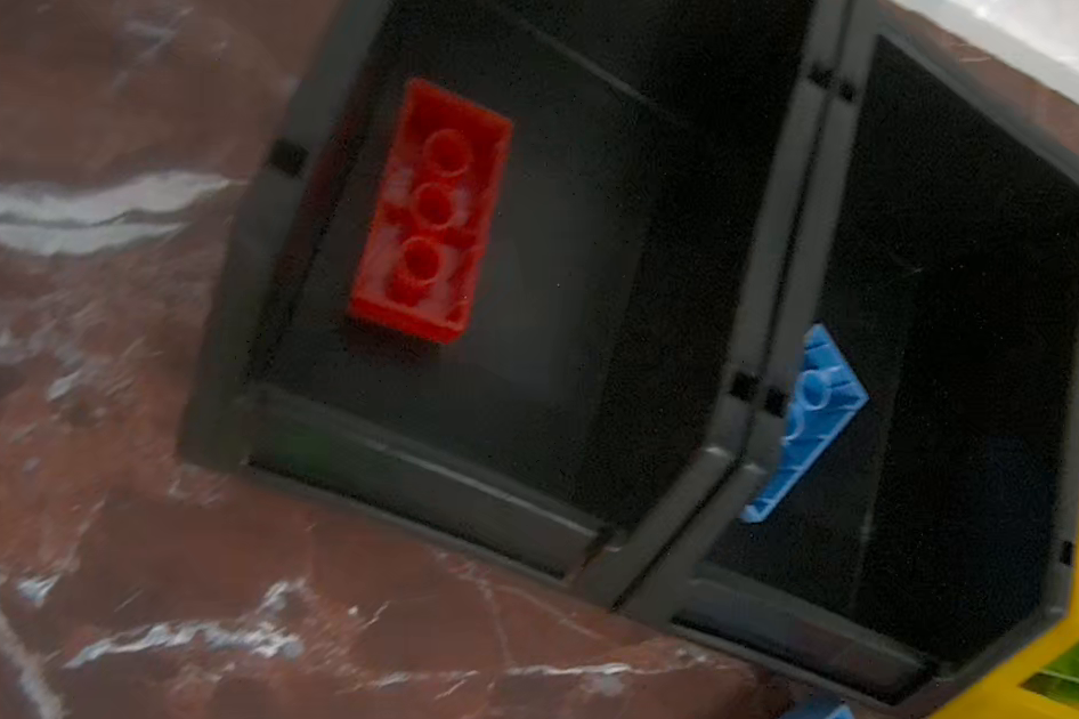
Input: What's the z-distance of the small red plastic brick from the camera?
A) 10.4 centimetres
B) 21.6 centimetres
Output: B
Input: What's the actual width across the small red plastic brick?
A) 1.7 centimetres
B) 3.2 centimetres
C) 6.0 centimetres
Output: B
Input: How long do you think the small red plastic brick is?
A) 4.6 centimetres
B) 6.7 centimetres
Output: B
